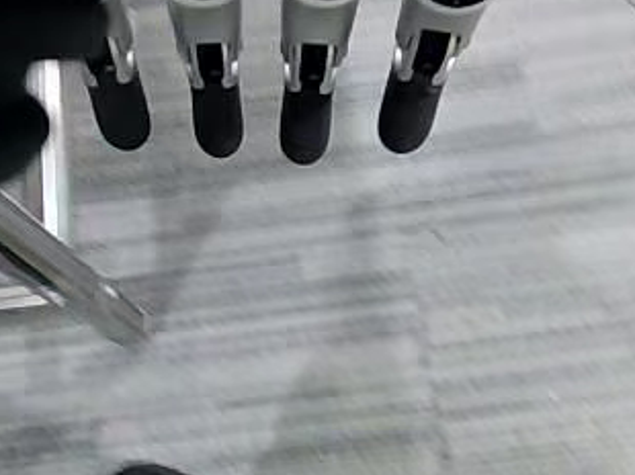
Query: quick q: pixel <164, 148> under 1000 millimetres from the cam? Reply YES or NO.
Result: YES
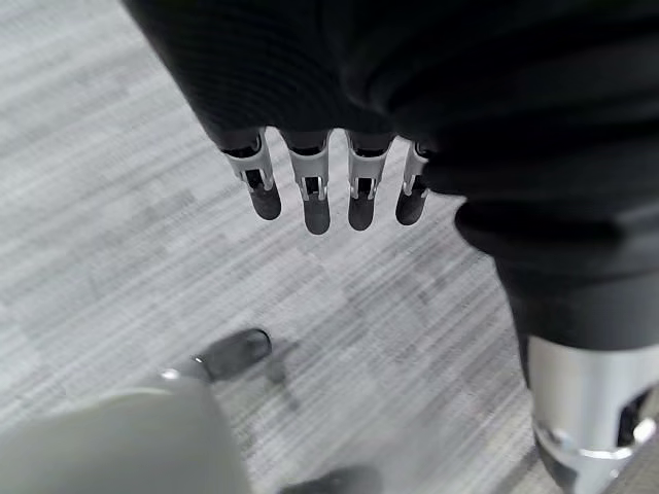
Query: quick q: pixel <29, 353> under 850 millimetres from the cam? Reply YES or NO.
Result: YES
